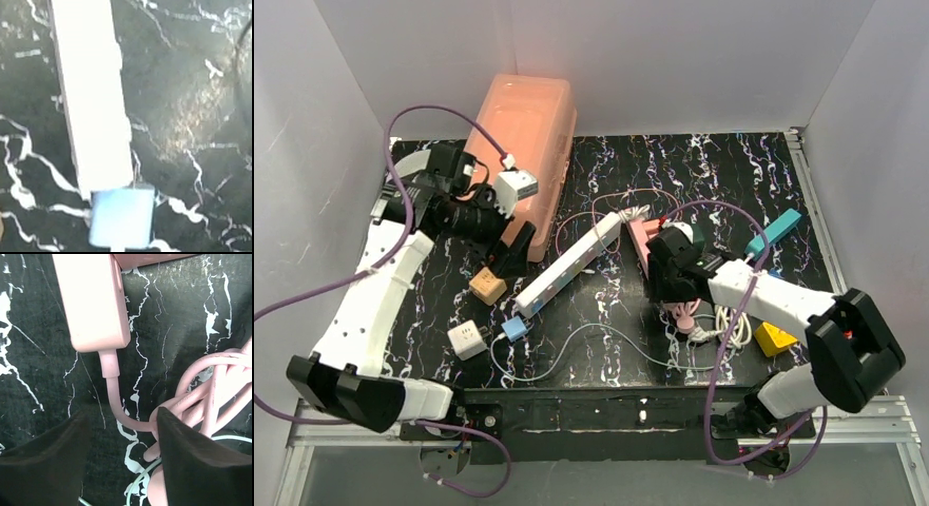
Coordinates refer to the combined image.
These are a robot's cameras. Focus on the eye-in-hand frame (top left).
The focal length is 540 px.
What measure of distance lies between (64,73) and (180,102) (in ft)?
0.379

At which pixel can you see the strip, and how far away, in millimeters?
(82,39), 296 millimeters

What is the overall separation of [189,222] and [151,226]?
0.028 m

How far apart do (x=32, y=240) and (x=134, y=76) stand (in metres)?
0.136

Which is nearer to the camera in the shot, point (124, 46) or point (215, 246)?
point (124, 46)

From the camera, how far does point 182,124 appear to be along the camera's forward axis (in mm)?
389

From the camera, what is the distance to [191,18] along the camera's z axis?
0.381m

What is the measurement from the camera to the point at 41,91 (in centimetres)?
37.5

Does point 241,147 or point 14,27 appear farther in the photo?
point 241,147

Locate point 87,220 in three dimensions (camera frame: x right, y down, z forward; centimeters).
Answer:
(-2.7, 6.8, 38.8)

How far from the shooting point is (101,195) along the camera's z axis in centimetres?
36.3

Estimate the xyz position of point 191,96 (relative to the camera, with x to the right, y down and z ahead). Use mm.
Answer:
(47, -20, 387)

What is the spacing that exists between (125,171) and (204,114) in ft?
0.355

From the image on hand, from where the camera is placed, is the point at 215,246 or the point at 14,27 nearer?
the point at 14,27

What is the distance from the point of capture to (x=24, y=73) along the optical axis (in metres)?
0.373

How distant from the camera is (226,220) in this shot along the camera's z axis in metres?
0.401

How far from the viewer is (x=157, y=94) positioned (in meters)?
0.385

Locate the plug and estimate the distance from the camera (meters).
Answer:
[122, 217], 0.364 meters

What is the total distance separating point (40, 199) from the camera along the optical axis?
383mm
